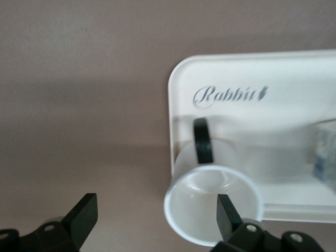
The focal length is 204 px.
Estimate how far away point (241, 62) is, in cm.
23.3
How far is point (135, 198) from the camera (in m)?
0.31
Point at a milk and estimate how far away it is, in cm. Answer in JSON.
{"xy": [325, 158], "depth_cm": 22.4}
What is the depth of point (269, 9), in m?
0.22
